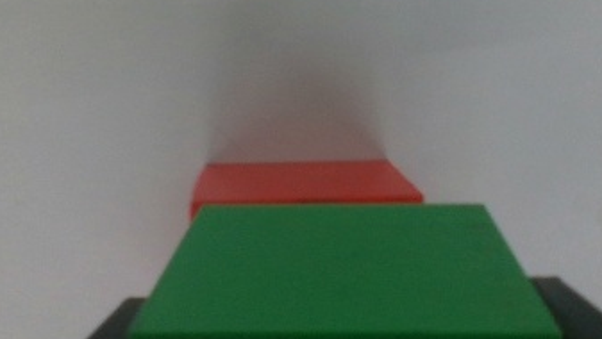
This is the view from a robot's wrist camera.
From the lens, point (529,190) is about 221 millimetres away.
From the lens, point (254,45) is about 212 millimetres away.
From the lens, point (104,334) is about 109 millimetres away.
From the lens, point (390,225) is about 144 millimetres away.
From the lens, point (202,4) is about 210 millimetres away.
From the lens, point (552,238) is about 223 millimetres away.
